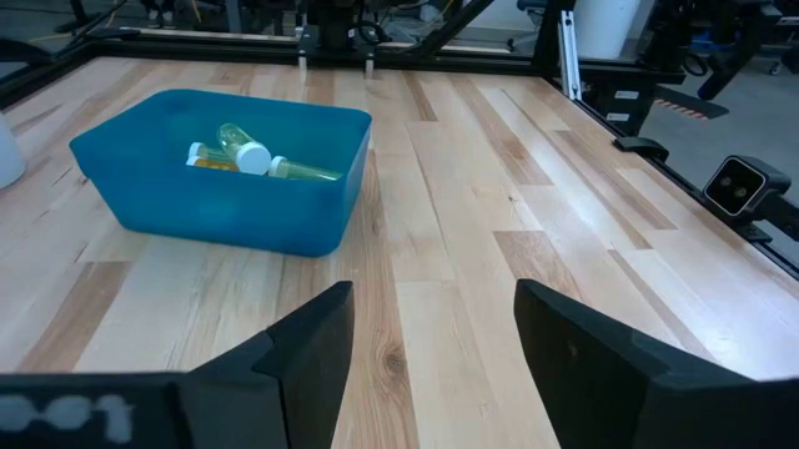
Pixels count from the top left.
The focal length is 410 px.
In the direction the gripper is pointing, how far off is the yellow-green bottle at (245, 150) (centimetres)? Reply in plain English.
To be level with the yellow-green bottle at (245, 150), the gripper must still advance 21.1 cm.

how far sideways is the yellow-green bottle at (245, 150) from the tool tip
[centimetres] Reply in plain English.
Laterally, the yellow-green bottle at (245, 150) lies away from the gripper tips by 13.0 cm left.

